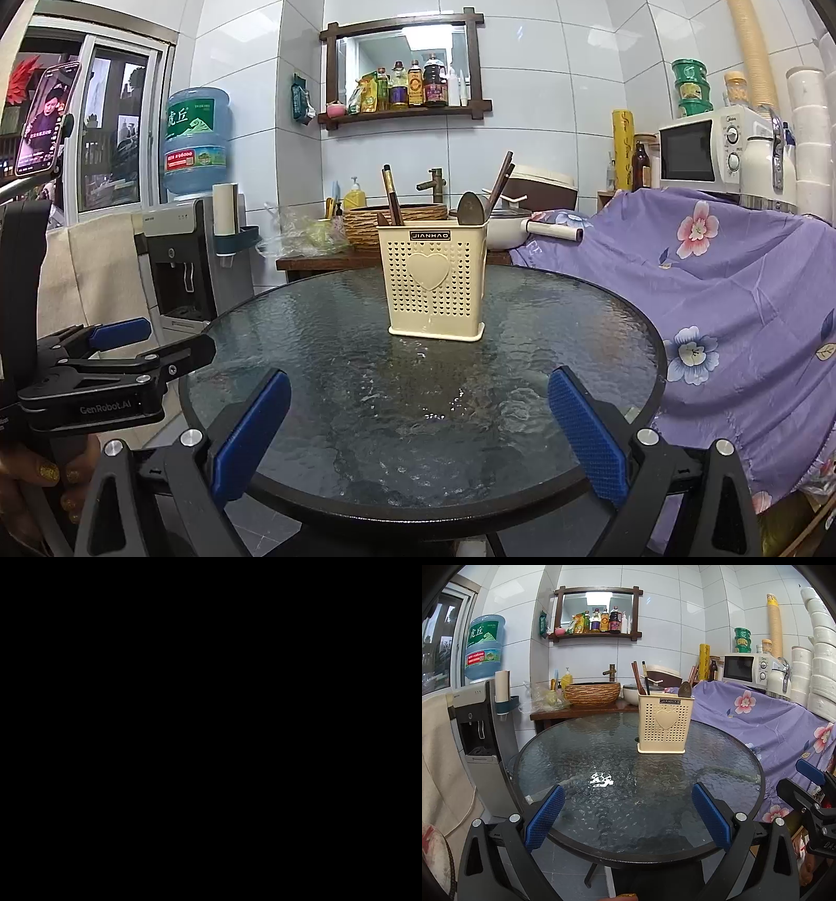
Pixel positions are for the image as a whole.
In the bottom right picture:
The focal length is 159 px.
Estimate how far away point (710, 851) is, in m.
0.158
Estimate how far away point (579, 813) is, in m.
0.230
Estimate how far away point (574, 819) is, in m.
0.217
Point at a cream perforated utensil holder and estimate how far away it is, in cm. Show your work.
Pixel: (665, 725)
Opposite edges: (638, 723), (689, 723)
Size in pixels = 689 - 638 = 51 px
Real size ~ 13.4 cm
Depth = focal length * real size / size in pixels = 159 * 13.4 / 51 = 41.8 cm
